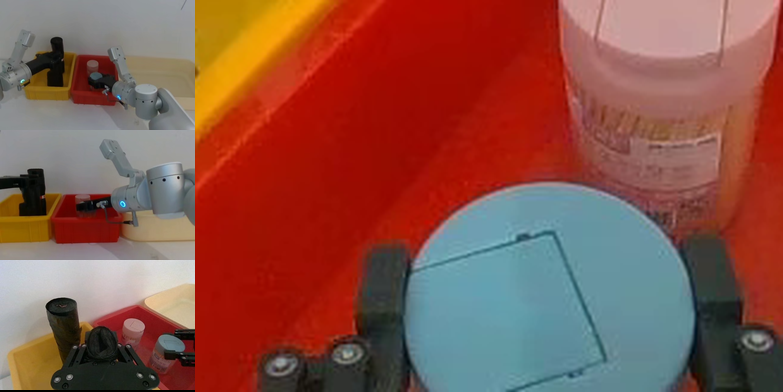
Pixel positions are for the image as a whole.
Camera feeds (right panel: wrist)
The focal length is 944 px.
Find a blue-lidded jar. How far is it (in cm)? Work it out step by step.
Pixel: (542, 317)
Edges: (404, 317), (696, 317)
Size in the image = 696 - 404 = 292 px
Real size ~ 4.6 cm
Distance = focal length * real size / size in the image = 944 * 4.6 / 292 = 14.9 cm
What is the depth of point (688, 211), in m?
0.237
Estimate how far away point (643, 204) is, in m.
0.236
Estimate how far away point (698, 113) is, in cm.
20.7
